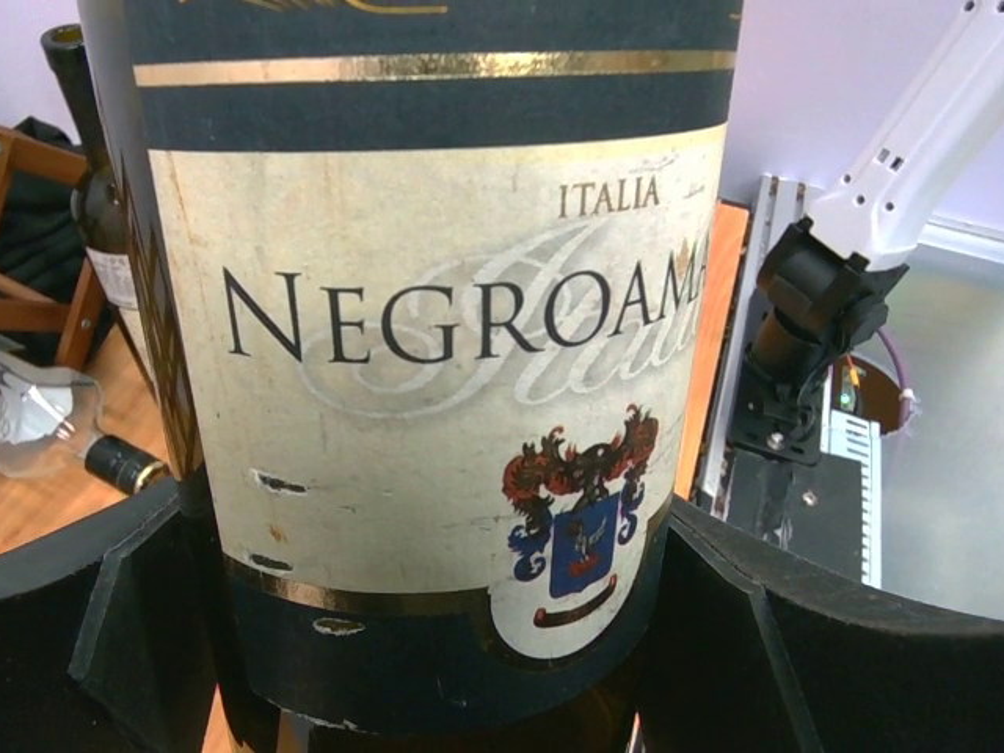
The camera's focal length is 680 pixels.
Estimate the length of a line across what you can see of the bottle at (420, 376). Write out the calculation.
Physical size ≈ 6.0 cm
Edge pixels: (157, 376), (687, 376)
Apparent size = 687 - 157 = 530 px
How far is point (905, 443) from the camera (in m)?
0.553
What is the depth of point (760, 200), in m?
0.764
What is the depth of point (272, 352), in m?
0.064
